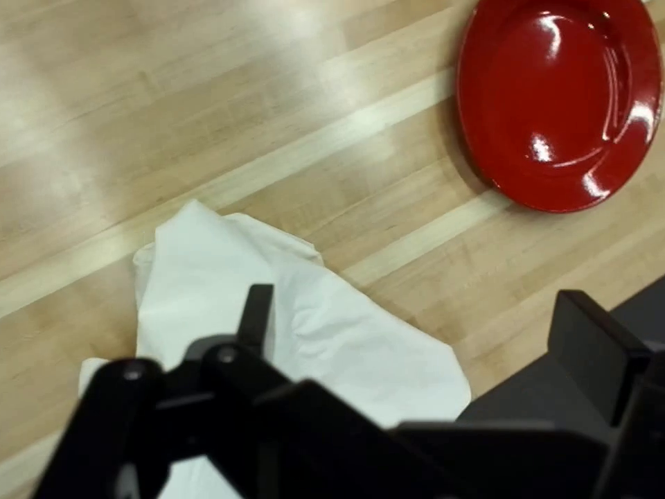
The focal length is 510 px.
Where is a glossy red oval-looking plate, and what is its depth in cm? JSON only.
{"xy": [555, 103], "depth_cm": 53.5}
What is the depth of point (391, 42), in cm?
48.3
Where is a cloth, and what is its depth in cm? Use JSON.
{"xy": [356, 347], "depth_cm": 45.1}
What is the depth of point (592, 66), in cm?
54.2
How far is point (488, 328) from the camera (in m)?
0.557
